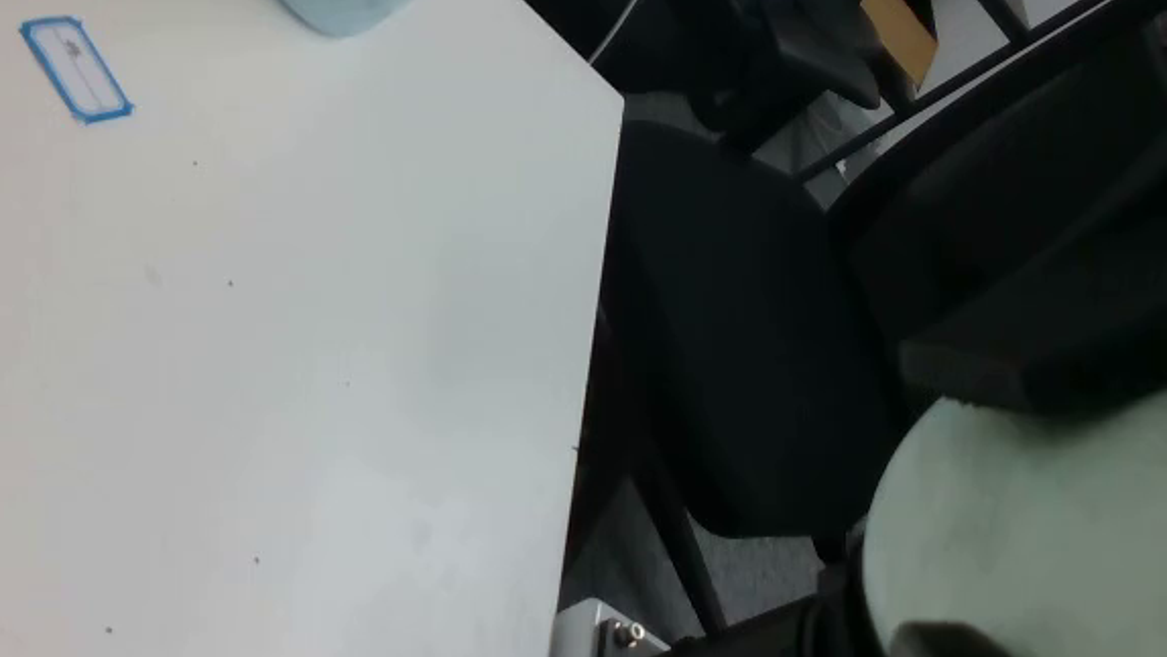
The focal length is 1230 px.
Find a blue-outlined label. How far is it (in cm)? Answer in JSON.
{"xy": [76, 66], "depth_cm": 42.0}
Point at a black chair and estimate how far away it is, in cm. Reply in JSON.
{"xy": [739, 371], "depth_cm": 127.2}
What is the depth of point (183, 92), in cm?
45.4
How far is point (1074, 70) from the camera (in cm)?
130.9
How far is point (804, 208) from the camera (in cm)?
162.9
